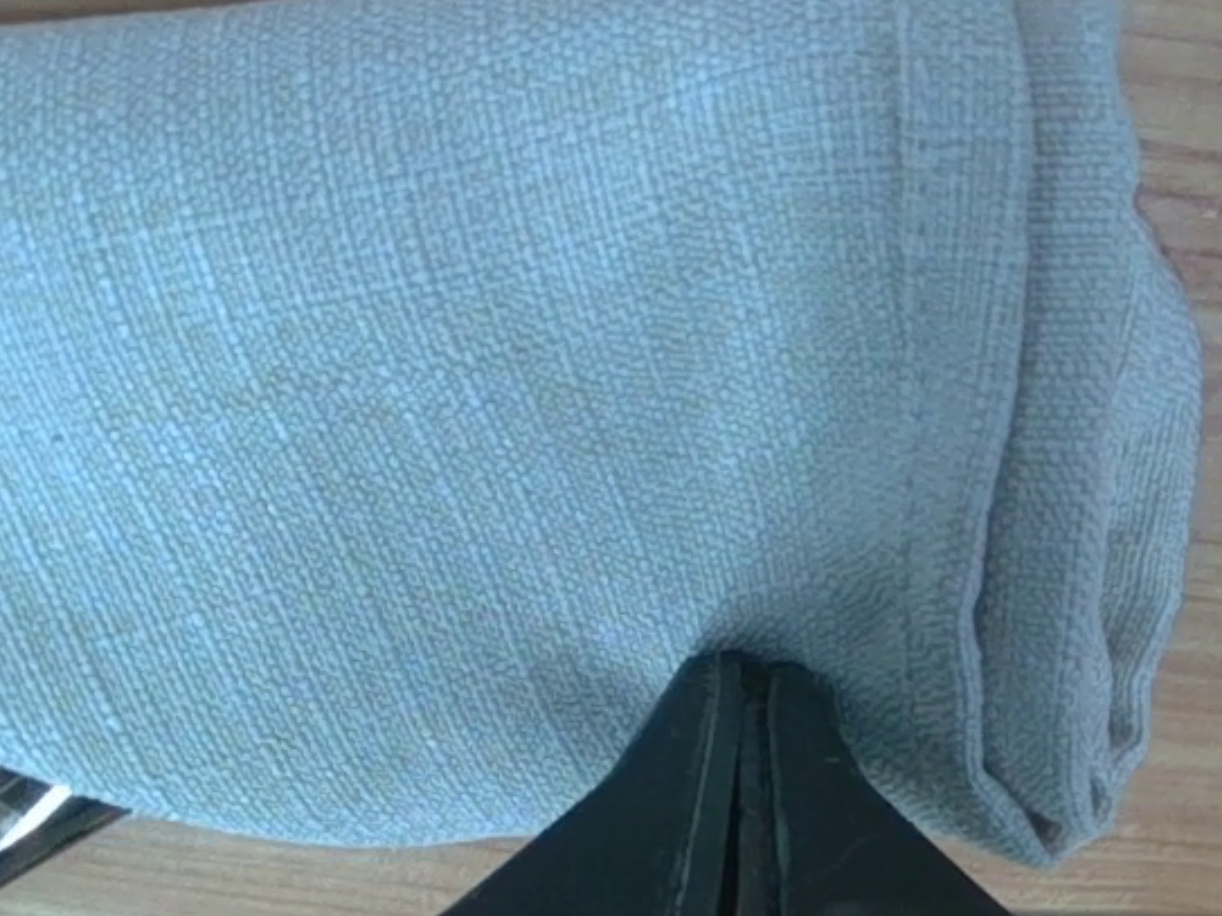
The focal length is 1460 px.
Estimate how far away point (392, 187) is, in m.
0.129
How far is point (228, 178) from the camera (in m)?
0.129
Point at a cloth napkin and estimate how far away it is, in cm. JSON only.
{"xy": [172, 406], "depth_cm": 13.5}
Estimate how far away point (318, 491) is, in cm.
13.8
